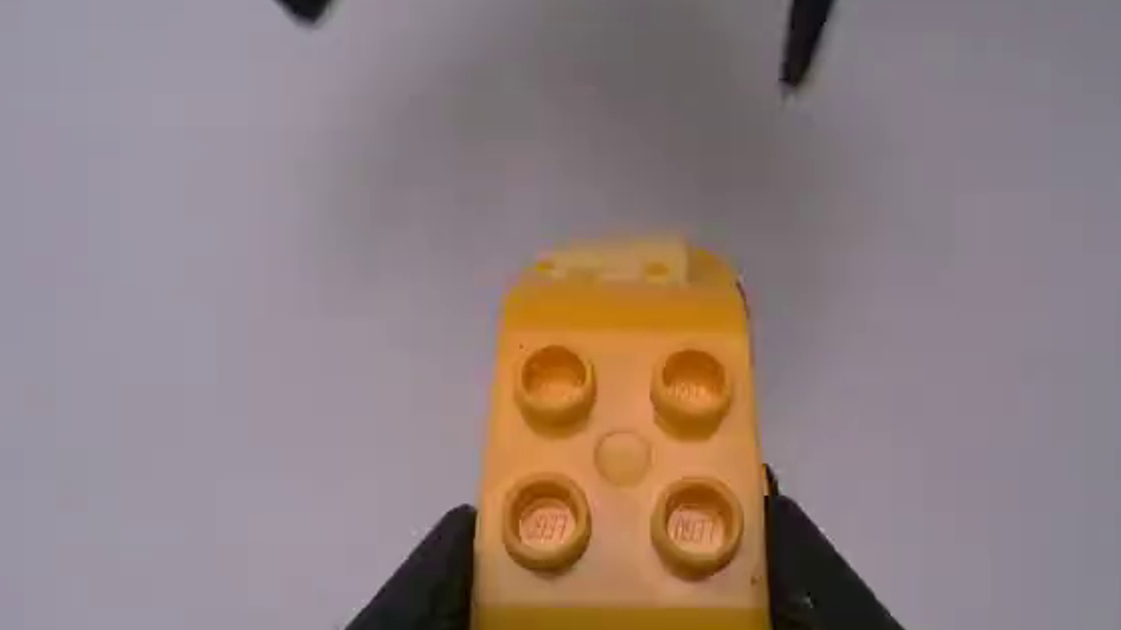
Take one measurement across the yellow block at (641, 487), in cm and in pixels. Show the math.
True span ~ 3.2 cm
Edge pixels: (482, 487), (763, 487)
Apparent span = 763 - 482 = 281 px
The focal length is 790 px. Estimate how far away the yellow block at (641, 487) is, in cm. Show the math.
Distance = focal length * true span / apparent span = 790 * 3.2 / 281 = 9.0 cm
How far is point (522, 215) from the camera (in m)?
0.24
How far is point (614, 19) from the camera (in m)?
0.29
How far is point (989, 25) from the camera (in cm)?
27.9
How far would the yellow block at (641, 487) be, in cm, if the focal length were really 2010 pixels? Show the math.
Distance = focal length * true span / apparent span = 2010 * 3.2 / 281 = 22.9 cm
